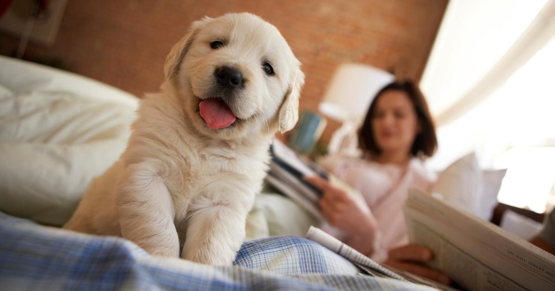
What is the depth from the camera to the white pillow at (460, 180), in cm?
90.3
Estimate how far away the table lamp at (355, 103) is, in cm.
148.4
